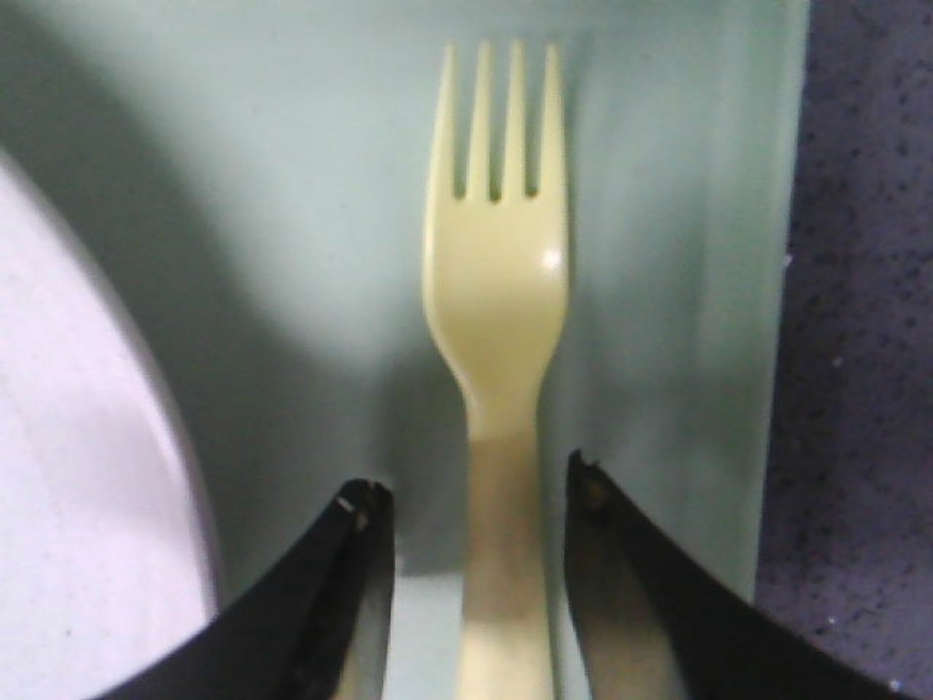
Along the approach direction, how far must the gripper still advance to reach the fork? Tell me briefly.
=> Approx. 17 millimetres.
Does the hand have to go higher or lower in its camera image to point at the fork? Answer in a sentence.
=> The answer is up.
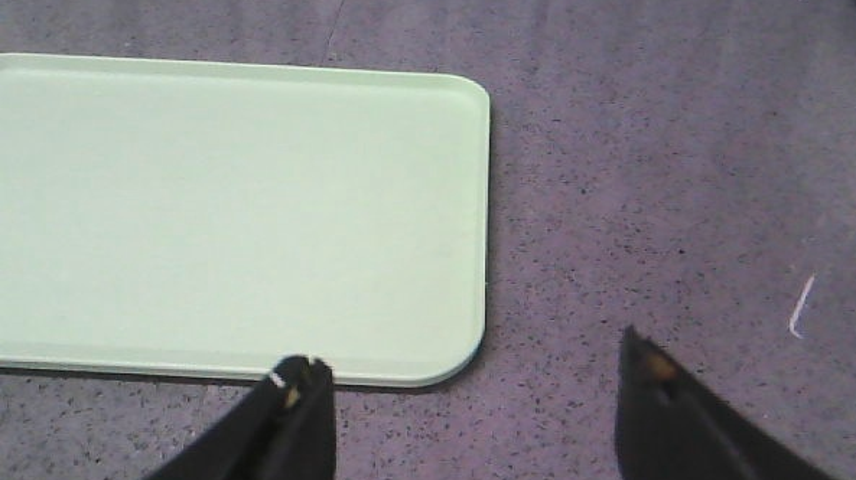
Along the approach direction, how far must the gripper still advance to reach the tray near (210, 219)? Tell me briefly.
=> Approx. 271 millimetres.
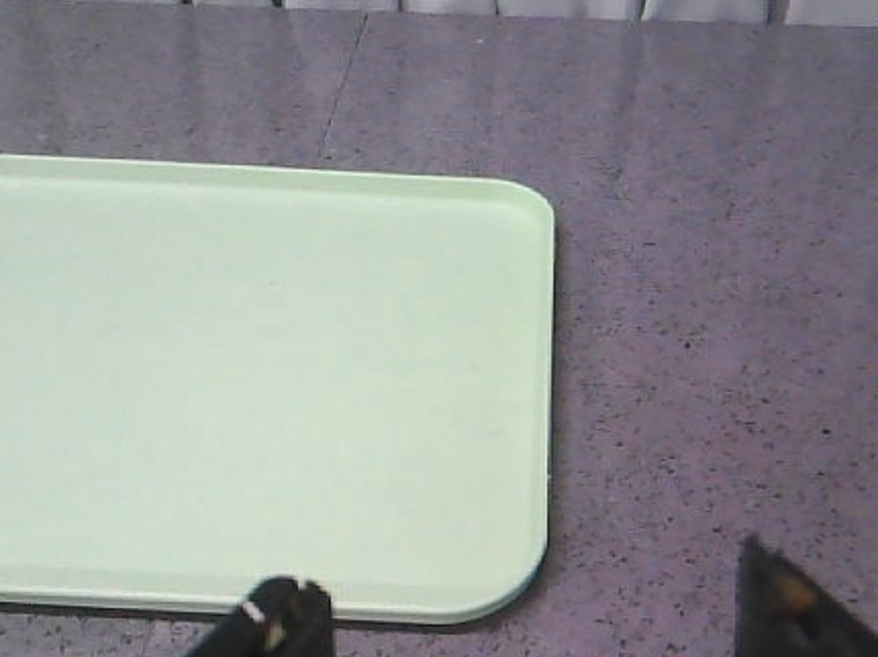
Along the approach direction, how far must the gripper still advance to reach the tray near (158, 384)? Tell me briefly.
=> Approx. 270 millimetres.
